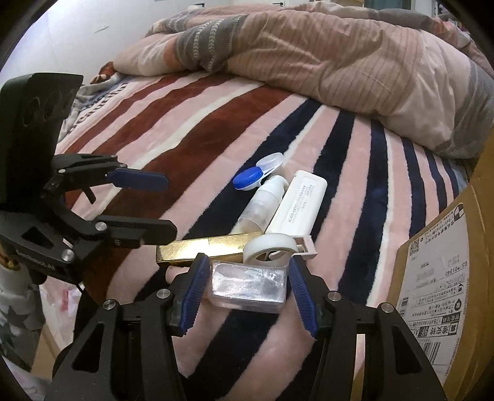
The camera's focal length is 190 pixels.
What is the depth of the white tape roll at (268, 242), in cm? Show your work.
True span: about 3.9 cm
Opposite edges: (243, 250), (298, 250)
Span in pixels = 298 - 243 = 55 px
Distance from the camera = focal length * true span / span in pixels = 190 * 3.9 / 55 = 13.5 cm
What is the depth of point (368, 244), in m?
0.15
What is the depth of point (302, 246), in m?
0.14
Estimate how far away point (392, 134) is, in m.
0.27
